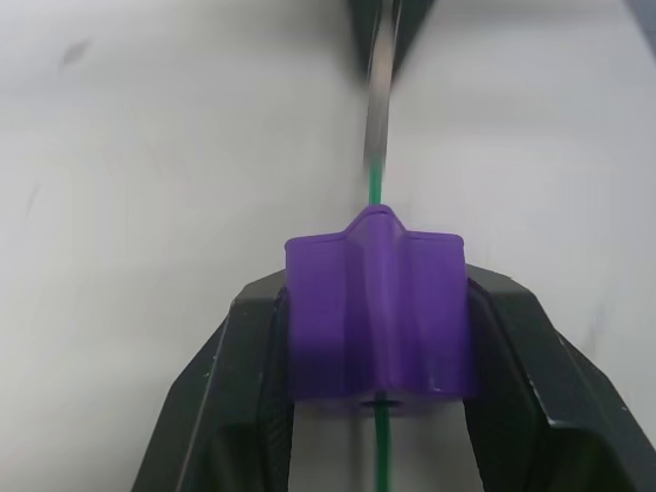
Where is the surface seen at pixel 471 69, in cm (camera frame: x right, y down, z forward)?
(3.9, -4.8, 12.6)

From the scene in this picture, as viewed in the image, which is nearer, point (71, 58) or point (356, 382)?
point (356, 382)

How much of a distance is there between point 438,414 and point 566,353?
0.109 ft

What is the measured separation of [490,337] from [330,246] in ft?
0.100

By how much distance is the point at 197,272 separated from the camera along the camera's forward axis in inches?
4.10

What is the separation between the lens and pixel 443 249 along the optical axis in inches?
3.19

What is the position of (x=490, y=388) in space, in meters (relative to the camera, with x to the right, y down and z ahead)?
(0.024, 0.021, 0.069)

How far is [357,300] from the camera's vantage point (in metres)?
0.075

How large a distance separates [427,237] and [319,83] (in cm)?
6.5

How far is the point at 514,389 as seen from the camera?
6.2 centimetres

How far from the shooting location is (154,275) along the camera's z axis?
0.104 meters

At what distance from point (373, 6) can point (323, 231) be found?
2.30 inches

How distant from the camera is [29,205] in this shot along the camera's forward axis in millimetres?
114

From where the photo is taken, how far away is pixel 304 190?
0.113 meters

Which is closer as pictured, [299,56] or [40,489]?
[40,489]

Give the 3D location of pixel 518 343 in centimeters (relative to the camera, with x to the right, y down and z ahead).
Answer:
(2.7, 1.4, 6.5)

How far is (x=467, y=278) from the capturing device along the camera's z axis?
0.083m

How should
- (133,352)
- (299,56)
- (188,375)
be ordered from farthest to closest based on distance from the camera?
(299,56) > (133,352) > (188,375)

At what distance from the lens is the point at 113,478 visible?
0.283ft

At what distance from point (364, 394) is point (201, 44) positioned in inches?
4.43

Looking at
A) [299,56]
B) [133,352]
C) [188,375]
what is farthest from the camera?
[299,56]

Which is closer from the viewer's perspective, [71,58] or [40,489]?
[40,489]
